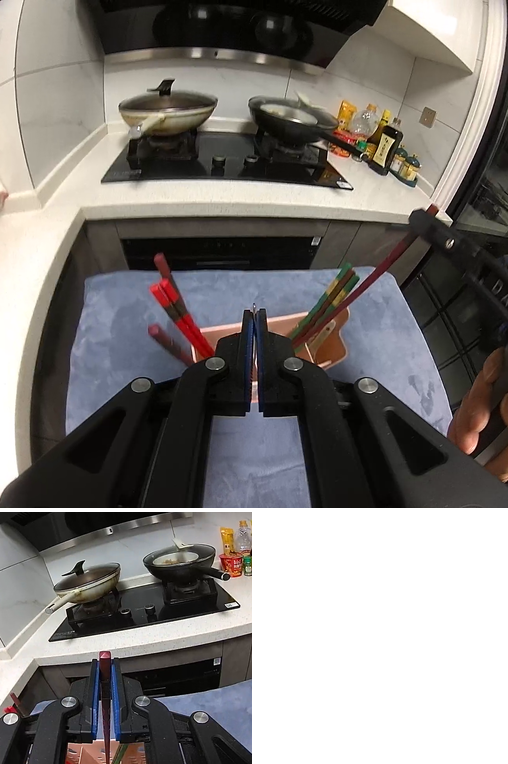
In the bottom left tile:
1. In this picture, how far from the camera is the blue cloth at pixel (241, 718)?
12.8 inches
2. Please tell me the depth of the point at (83, 527) as seen from the camera.
32.2 inches
3. Let me know the depth of the point at (190, 627).
22.5 inches
4. Between the point at (54, 552) and the point at (165, 659), which is further from where the shot was taken?
The point at (54, 552)
